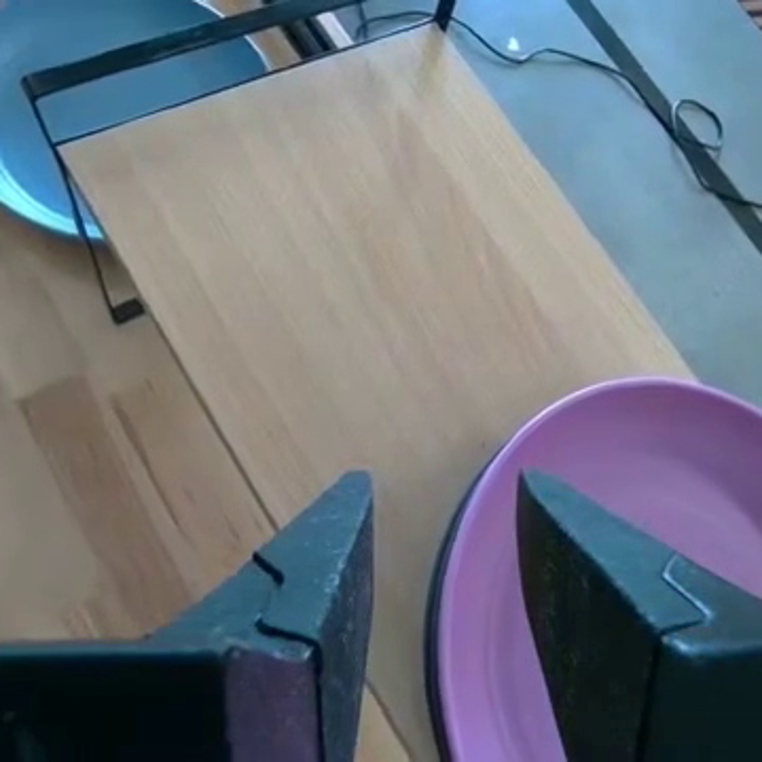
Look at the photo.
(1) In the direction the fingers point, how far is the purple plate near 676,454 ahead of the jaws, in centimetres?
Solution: 14.9
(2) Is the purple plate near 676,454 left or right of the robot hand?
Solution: right
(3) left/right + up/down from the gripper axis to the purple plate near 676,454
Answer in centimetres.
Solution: right: 10.4, down: 6.6
